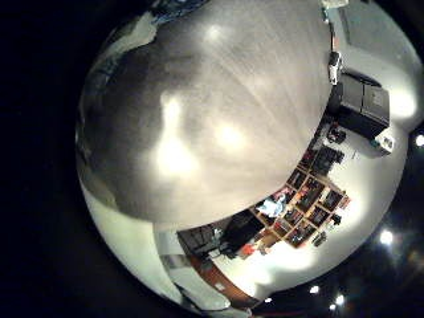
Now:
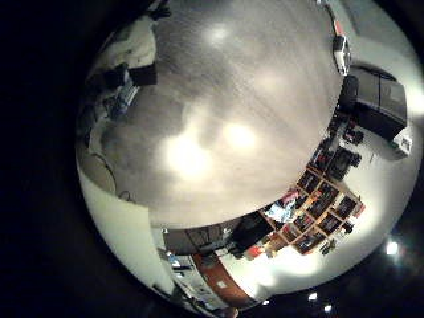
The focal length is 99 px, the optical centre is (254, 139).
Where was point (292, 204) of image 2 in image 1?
[282, 199]
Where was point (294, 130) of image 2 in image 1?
[301, 126]
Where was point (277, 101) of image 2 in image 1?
[296, 103]
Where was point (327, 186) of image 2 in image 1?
[313, 181]
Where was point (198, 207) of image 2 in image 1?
[232, 193]
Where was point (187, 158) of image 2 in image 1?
[244, 141]
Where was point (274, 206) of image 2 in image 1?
[267, 201]
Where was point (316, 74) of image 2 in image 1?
[317, 85]
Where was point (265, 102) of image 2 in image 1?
[291, 104]
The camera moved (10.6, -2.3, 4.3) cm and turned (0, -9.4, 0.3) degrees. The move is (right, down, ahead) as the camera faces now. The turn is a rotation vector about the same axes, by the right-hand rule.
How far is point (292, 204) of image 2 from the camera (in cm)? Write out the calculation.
In image 1: (282, 199)
Lens distortion: too large to triangulate
Depth by eye ≈ 117.5 cm
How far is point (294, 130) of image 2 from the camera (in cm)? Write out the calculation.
In image 1: (301, 126)
Lens distortion: small
Corrected for the turn = (301, 126) rotated by (0, 9.4, -0.3) degrees = (323, 124)
Parallax in x = 323 - 294 = 29 px
Pixels from centre = 323 - 254 = 69 px
Depth = (focal length * move right - pixels from centre * move ahead) / parallax = (99 * 10.6 - 69 * 4.3) / 29 = (1049.4 - 296.7) / 29 = 752.7 / 29 = 26.0 cm
